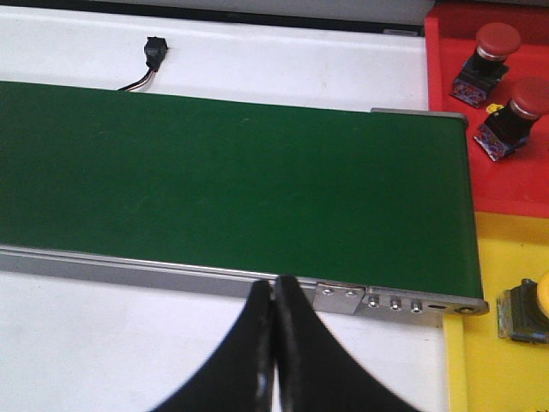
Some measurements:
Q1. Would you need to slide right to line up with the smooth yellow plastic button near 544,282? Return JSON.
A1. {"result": true}

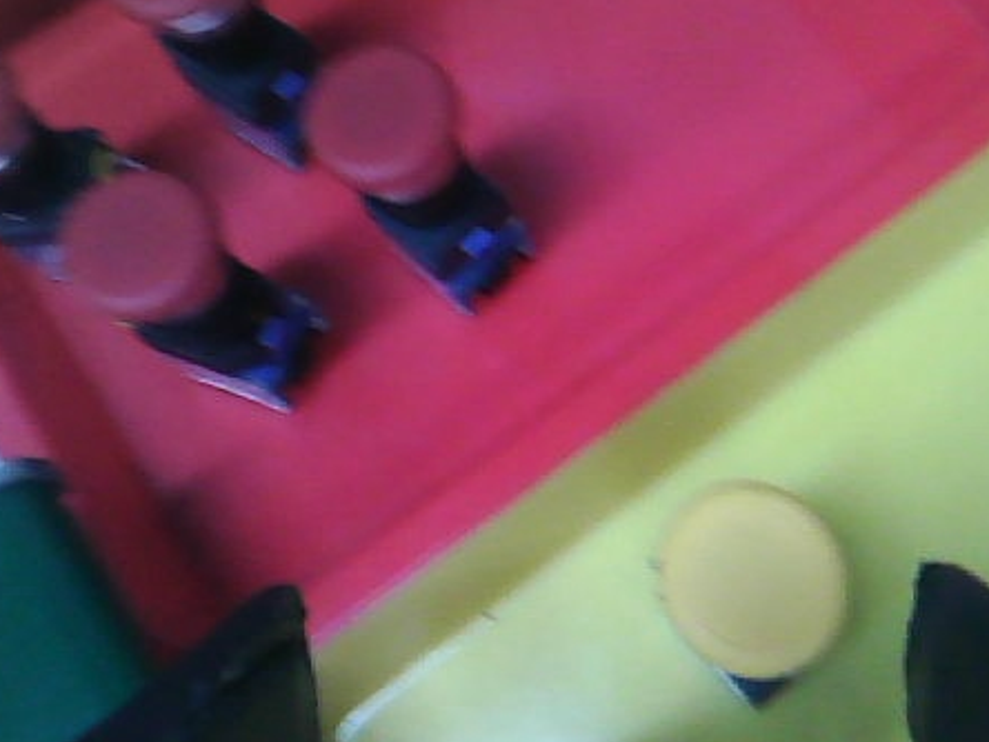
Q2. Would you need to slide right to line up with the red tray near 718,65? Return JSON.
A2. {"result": true}

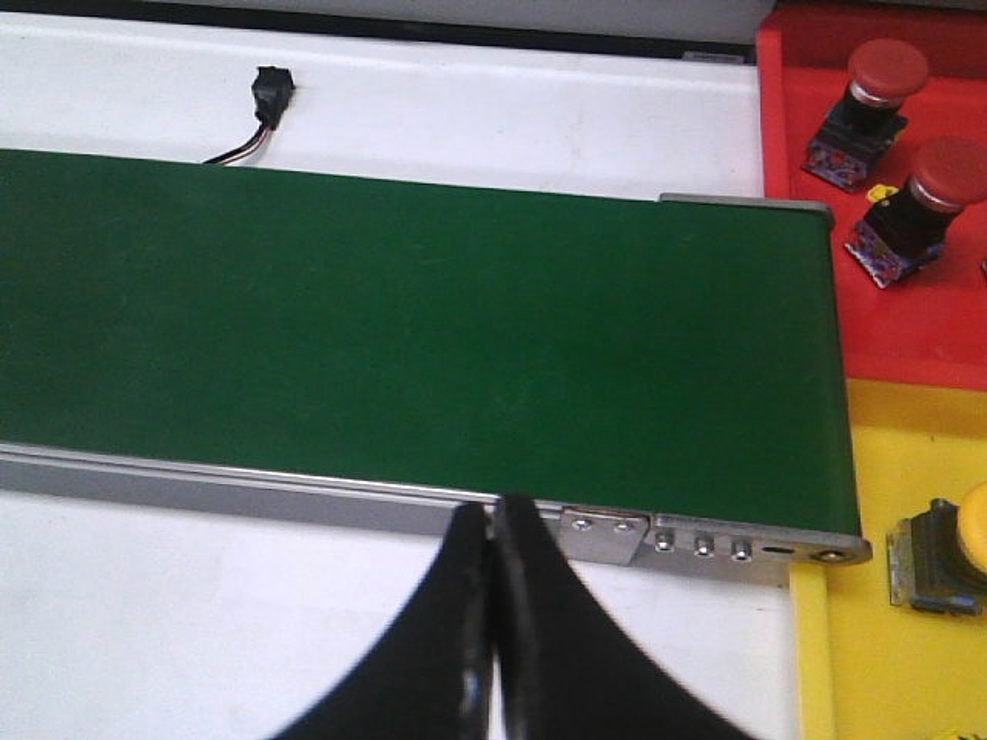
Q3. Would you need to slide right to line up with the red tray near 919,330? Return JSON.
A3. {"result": true}

